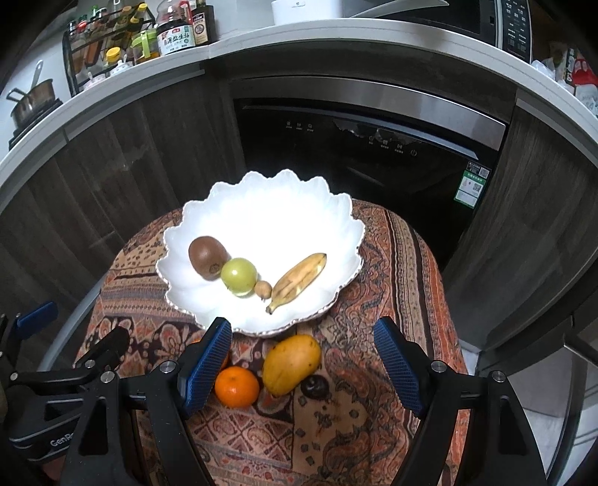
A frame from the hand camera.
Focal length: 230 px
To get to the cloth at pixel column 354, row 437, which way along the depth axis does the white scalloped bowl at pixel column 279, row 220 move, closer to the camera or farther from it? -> closer
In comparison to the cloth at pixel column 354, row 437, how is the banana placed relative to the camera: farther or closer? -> farther
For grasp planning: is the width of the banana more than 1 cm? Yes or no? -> yes
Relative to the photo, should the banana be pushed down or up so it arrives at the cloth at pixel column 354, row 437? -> down
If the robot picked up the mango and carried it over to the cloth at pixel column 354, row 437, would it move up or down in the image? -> down
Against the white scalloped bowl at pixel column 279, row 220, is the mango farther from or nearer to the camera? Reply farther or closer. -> closer
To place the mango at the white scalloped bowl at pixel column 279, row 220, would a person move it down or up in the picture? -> up
